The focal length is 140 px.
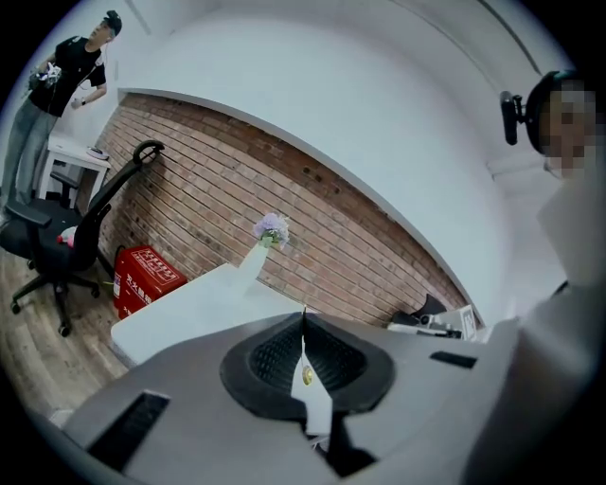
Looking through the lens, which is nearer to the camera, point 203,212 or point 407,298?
point 203,212

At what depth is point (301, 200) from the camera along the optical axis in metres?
0.715

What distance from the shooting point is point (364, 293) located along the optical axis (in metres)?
0.797

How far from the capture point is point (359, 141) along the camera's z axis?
579 millimetres

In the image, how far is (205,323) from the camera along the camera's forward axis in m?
0.296

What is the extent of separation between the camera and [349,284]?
0.782 metres

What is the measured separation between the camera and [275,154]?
681mm

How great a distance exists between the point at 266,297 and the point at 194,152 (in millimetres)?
902

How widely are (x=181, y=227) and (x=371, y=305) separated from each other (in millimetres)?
1223

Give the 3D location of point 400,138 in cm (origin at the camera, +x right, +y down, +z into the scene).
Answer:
(53.6, -56.7, 59.6)

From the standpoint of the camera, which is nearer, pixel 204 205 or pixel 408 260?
pixel 204 205

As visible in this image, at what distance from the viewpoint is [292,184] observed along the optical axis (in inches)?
27.69

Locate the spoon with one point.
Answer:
(307, 374)

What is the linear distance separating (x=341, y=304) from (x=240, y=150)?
1043 mm

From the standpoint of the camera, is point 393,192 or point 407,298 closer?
point 393,192

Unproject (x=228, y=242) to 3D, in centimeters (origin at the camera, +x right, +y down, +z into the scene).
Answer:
(-38.3, 0.3, 69.1)

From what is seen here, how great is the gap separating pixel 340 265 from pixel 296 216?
35.6 cm

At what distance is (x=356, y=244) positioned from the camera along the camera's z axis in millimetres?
767
